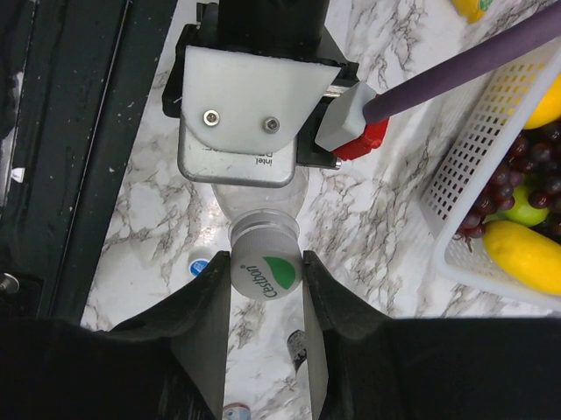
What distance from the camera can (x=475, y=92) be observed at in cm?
38.0

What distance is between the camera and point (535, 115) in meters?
0.333

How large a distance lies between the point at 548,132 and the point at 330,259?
0.885 ft

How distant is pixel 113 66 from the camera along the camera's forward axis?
1.020ft

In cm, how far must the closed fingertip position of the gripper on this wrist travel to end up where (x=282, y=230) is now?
1.3

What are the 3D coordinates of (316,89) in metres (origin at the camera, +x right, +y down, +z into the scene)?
(0.012, -0.042, 0.118)

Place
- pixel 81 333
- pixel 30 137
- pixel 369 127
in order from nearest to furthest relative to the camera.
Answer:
pixel 81 333 < pixel 369 127 < pixel 30 137

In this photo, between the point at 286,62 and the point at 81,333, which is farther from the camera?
the point at 286,62

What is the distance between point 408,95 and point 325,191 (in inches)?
12.24

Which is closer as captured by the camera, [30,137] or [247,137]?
[247,137]

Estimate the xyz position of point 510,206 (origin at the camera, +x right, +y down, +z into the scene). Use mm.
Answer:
(245, -6, 367)

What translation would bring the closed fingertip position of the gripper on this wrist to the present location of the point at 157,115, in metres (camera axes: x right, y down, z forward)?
(-0.116, -0.114, 0.183)

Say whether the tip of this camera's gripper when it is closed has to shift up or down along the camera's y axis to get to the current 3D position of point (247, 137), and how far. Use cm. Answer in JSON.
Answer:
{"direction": "up", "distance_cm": 4.5}

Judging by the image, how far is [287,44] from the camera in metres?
0.168

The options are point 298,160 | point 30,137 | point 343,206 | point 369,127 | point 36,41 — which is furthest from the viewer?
point 343,206

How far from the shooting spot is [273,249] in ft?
0.457

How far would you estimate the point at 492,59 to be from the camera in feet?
0.256

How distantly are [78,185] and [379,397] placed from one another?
388 millimetres

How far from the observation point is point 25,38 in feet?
0.933

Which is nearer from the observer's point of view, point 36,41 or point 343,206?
point 36,41

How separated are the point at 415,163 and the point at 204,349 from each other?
1.259 feet

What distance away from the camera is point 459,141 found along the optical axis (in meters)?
0.383

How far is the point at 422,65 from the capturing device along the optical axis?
1.172 ft

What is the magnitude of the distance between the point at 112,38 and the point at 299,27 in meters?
0.217

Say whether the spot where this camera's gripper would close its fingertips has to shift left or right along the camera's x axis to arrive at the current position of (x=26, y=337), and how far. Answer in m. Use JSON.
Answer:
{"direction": "left", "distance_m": 0.019}

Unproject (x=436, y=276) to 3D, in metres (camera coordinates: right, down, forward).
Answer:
(0.223, 0.093, 0.496)

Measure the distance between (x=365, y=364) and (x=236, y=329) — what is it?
1.513 feet
